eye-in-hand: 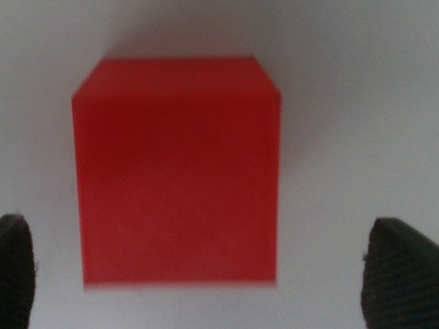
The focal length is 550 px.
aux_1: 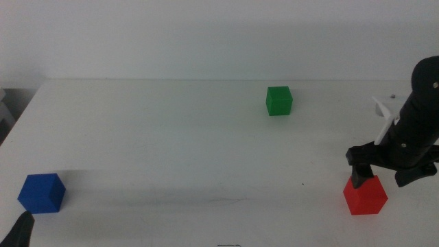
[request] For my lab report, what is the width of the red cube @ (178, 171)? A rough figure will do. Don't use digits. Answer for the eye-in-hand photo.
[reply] five centimetres
